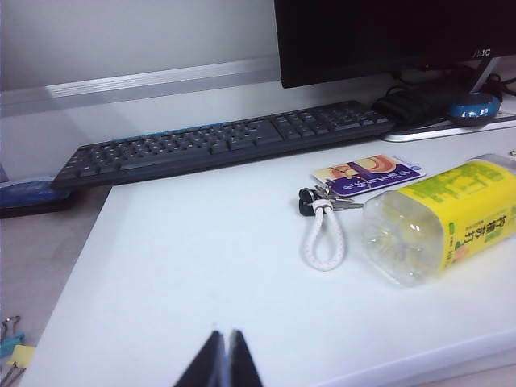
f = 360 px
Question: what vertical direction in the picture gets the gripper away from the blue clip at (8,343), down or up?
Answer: up

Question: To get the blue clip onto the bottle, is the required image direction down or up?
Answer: up

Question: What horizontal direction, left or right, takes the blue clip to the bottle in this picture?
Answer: right

